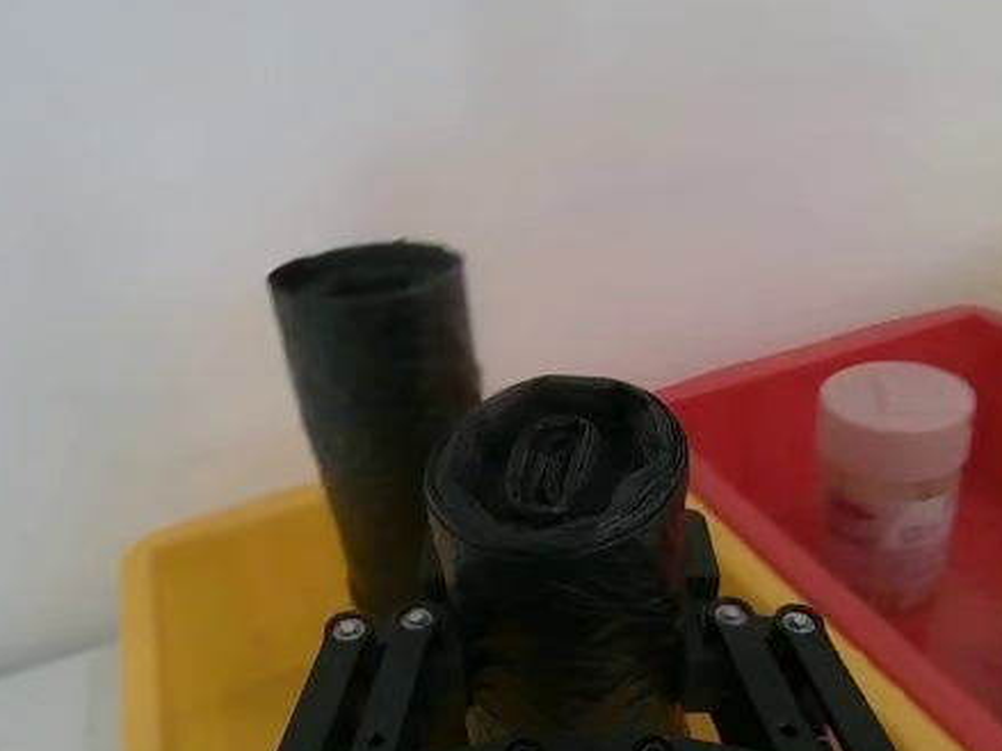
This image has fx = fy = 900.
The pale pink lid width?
The width across the pale pink lid works out to 4.7 cm.
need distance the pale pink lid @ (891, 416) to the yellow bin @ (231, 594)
The 3D distance between the pale pink lid @ (891, 416) and the yellow bin @ (231, 594) comes to 23.8 cm.
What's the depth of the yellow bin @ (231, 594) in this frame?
The range from the camera to the yellow bin @ (231, 594) is 32.4 cm.
